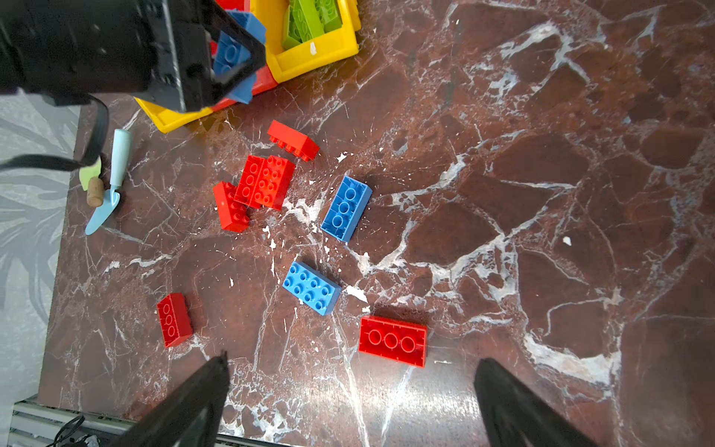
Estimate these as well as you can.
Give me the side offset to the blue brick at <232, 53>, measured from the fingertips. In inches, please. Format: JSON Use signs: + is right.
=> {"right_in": -4.2}
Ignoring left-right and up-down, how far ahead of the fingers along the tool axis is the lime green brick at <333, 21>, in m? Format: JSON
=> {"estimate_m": 0.352}
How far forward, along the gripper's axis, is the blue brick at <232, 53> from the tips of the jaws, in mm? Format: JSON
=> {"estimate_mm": 201}
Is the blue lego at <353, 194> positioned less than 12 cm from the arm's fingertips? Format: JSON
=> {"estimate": false}
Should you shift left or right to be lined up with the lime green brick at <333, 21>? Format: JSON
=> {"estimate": "left"}
